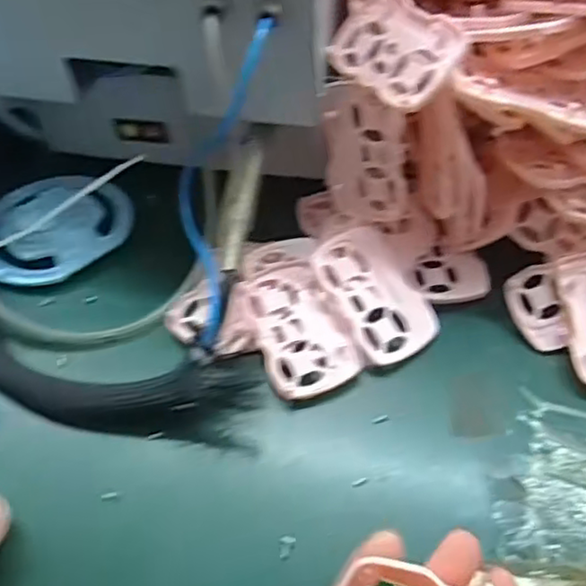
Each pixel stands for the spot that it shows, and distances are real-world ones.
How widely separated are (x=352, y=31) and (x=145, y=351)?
23.4cm

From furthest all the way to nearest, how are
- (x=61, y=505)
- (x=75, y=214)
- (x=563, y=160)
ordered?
(x=75, y=214) > (x=563, y=160) > (x=61, y=505)

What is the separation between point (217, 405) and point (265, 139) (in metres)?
0.18

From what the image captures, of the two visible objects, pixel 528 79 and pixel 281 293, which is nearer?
pixel 528 79

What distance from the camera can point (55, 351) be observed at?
41.8 cm

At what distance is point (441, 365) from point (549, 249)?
0.363 feet

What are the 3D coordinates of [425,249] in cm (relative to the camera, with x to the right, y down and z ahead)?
(9.4, -3.1, 44.5)

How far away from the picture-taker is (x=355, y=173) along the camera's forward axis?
0.42m

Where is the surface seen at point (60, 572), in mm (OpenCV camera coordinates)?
(-119, 145, 350)

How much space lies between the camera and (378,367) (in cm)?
40.3

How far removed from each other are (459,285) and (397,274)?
0.147 ft

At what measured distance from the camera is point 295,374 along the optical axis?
39.3 cm

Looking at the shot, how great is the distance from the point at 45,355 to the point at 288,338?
149 millimetres

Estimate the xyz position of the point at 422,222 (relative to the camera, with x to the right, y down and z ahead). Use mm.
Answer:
(92, -50, 450)

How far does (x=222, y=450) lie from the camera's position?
1.237ft

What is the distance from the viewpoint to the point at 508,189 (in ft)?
1.36

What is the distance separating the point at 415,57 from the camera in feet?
1.17

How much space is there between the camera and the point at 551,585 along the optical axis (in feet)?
0.99

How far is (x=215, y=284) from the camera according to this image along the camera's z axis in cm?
38.2

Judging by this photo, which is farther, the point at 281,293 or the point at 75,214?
the point at 75,214

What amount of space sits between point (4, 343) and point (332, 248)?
0.21 metres

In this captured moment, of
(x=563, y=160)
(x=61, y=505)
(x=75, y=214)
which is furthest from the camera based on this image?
(x=75, y=214)
